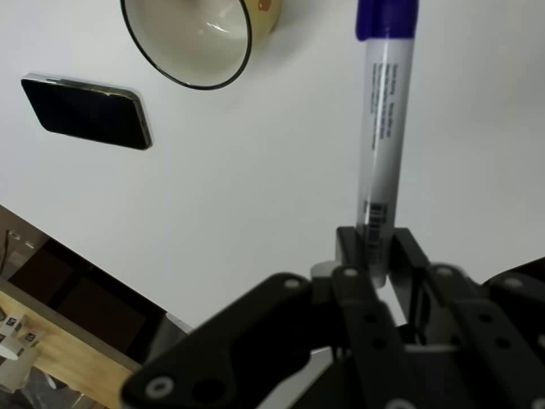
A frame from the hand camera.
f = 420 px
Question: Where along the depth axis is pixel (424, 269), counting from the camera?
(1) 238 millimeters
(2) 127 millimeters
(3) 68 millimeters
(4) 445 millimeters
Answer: 2

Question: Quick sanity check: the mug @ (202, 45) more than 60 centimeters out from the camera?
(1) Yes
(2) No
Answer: 2

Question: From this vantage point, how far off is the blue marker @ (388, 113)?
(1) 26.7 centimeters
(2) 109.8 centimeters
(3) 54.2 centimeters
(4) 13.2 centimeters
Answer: 4

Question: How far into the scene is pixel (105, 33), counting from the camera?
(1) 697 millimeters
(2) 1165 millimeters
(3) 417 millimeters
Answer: 3

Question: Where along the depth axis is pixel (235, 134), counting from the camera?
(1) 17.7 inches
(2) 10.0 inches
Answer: 1

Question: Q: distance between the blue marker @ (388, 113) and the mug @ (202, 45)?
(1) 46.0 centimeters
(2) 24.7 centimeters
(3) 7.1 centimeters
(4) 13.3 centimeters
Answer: 2

